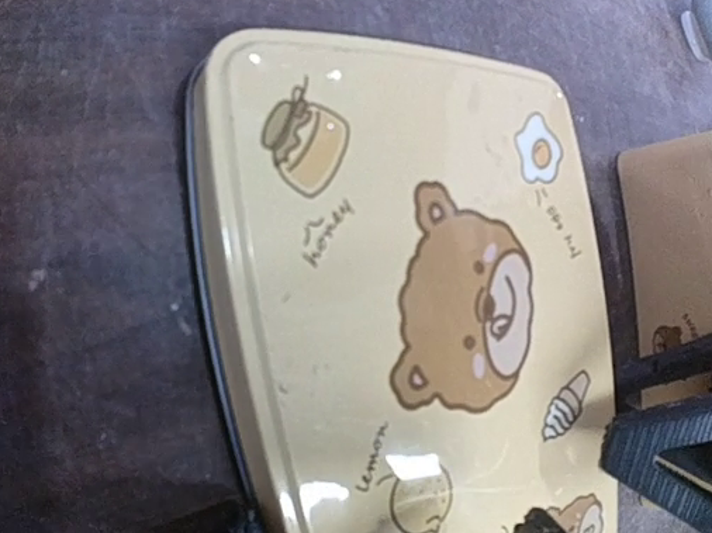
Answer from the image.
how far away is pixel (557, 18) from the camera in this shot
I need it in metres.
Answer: ~0.184 metres.
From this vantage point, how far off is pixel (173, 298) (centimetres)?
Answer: ~9.2 centimetres.
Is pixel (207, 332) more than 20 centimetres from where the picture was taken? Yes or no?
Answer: No.
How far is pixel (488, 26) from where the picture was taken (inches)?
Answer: ~6.1 inches.
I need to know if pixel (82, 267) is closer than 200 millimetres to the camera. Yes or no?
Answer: Yes.
